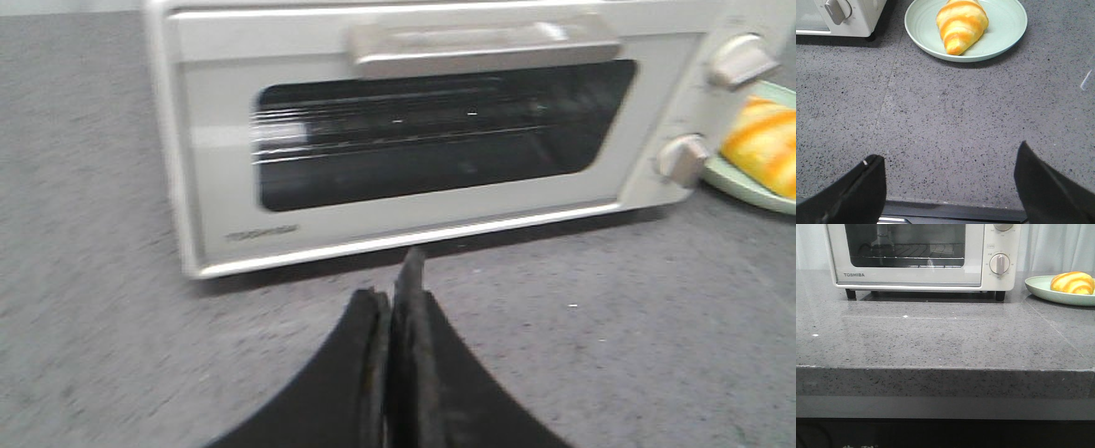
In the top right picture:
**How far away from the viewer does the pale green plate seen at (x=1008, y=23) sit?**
approx. 39.1 centimetres

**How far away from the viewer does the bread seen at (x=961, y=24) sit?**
approx. 34.1 centimetres

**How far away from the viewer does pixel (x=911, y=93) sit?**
approx. 32.4 centimetres

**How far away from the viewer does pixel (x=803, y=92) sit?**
approx. 33.2 centimetres

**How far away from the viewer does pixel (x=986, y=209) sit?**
approx. 24.0 centimetres

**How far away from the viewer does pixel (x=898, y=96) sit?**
approx. 32.2 centimetres

